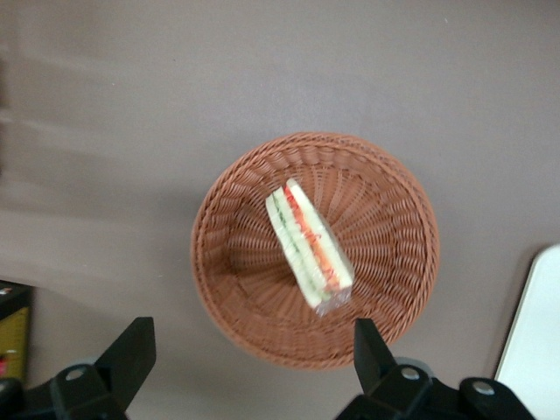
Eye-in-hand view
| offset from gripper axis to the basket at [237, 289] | Left: 46 mm / down: 93 mm. |
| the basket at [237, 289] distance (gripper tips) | 294 mm. |
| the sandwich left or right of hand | Right. |
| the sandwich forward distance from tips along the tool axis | 193 mm. |
